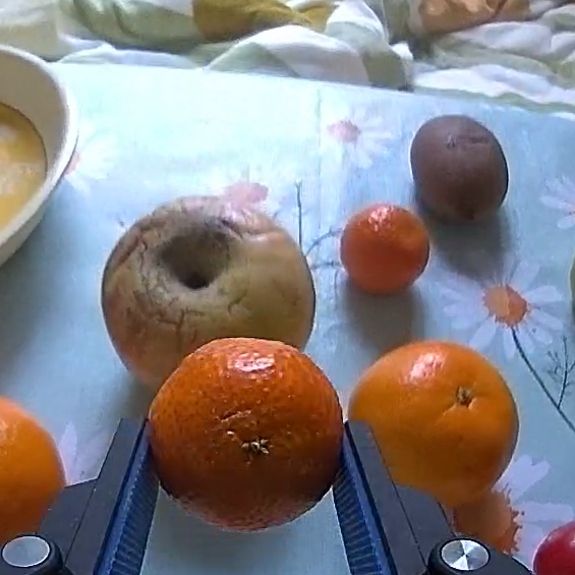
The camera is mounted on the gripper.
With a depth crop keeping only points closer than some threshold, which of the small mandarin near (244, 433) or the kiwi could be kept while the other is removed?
the small mandarin
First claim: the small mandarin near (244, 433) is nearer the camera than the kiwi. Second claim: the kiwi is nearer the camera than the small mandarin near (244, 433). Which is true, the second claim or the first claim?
the first claim
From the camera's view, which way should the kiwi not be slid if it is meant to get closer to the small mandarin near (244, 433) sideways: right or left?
right
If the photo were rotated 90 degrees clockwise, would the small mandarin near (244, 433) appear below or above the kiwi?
above
